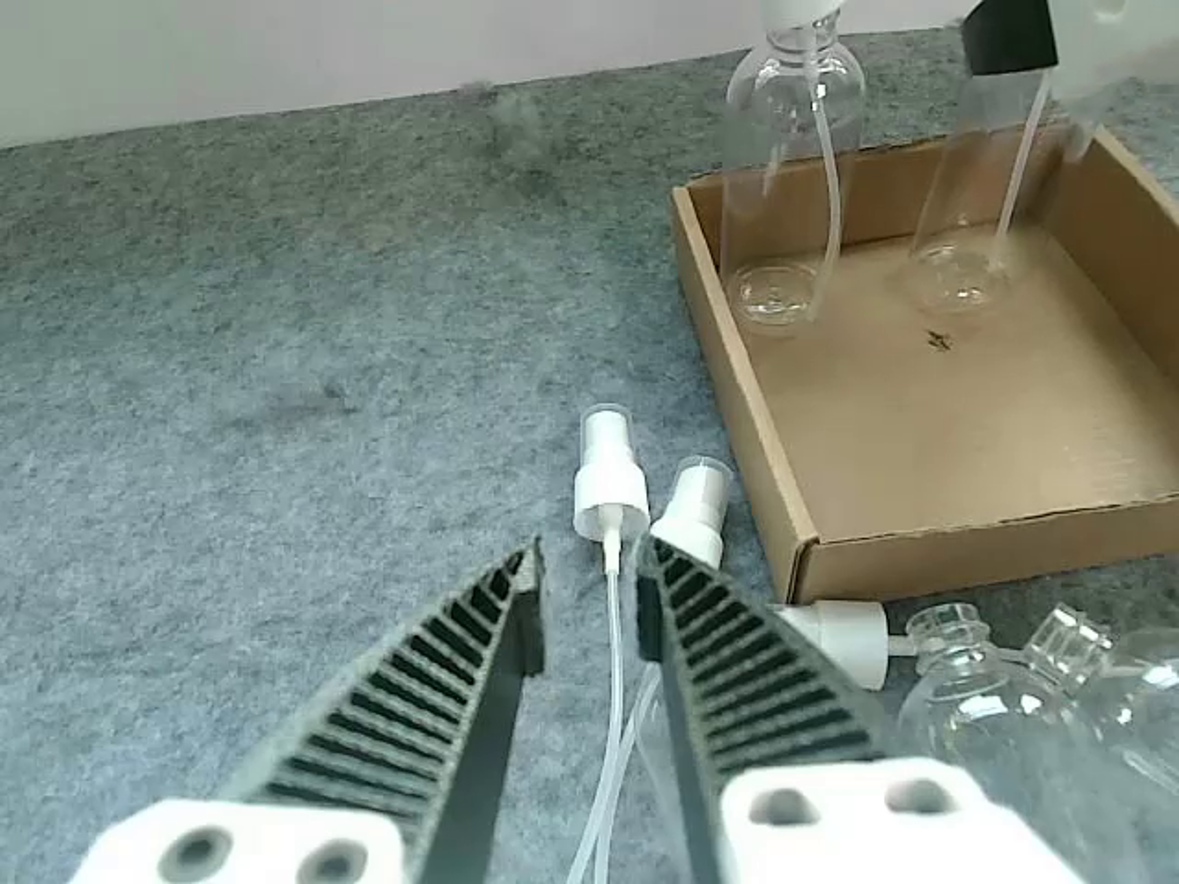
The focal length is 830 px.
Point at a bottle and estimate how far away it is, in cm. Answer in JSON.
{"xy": [796, 91], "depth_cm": 23.9}
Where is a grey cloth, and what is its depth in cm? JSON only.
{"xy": [308, 345], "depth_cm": 31.9}
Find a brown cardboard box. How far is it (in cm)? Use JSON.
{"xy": [914, 468], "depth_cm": 26.0}
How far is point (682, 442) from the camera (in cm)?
27.6
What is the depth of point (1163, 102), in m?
0.362
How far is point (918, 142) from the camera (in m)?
0.298
